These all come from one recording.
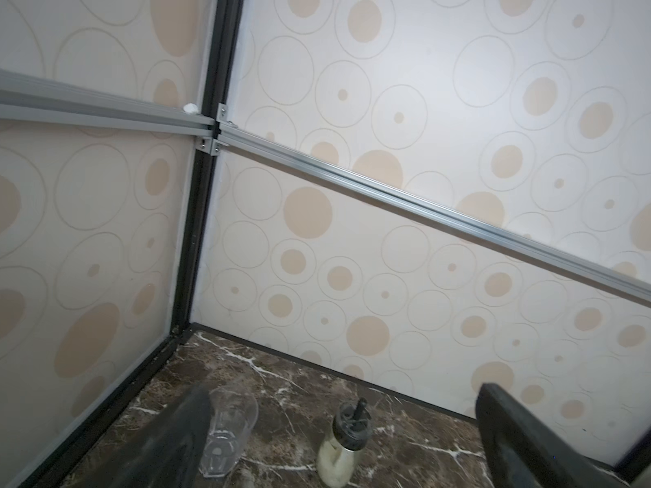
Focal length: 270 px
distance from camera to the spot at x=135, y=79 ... 35 centimetres.
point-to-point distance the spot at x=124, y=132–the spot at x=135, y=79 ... 6 centimetres.
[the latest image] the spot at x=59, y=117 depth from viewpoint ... 26 centimetres.
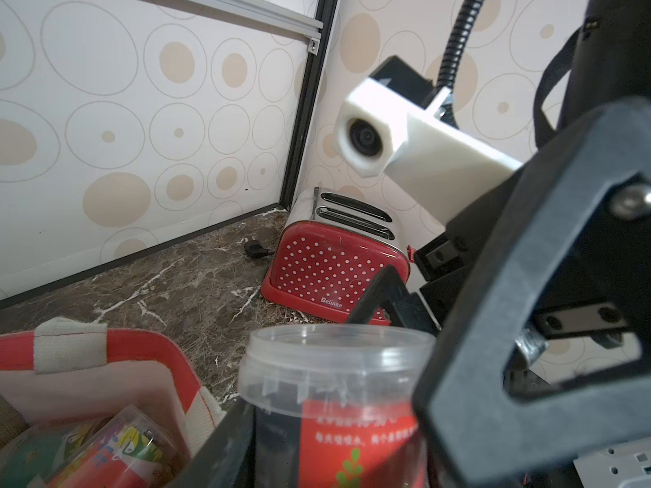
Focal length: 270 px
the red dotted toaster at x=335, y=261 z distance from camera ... 48 centimetres.
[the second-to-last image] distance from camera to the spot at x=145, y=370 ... 56 centimetres.
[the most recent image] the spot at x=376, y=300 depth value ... 15 centimetres.
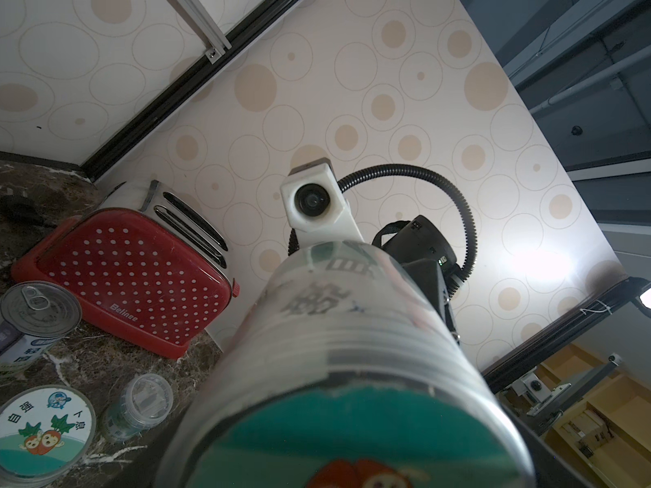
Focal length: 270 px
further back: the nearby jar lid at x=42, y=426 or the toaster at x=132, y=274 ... The toaster.
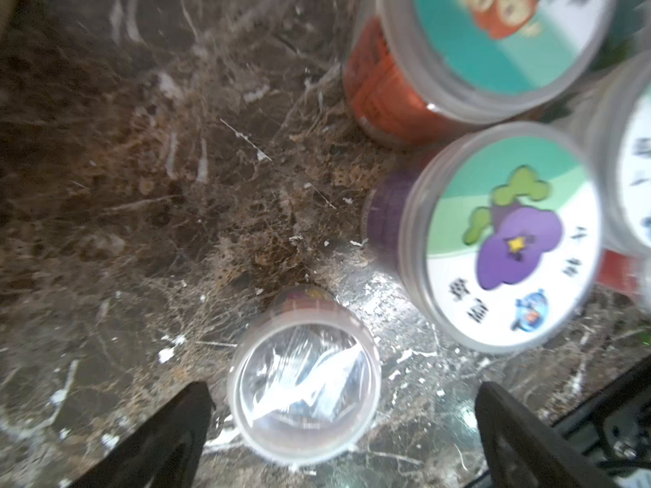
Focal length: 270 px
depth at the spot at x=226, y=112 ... 16 centimetres.
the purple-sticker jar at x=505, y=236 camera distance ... 10 centimetres.
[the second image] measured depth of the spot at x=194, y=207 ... 66 centimetres.
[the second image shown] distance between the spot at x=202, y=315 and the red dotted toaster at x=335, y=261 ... 25 centimetres.
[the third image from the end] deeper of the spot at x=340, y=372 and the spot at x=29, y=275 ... The spot at x=29, y=275.
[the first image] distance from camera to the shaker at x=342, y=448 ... 41 centimetres.
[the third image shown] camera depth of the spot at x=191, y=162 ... 72 centimetres.
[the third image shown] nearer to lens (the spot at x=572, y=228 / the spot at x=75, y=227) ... The spot at x=75, y=227.
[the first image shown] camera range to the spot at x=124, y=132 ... 37 centimetres.
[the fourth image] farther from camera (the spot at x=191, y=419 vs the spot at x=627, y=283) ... The spot at x=627, y=283.
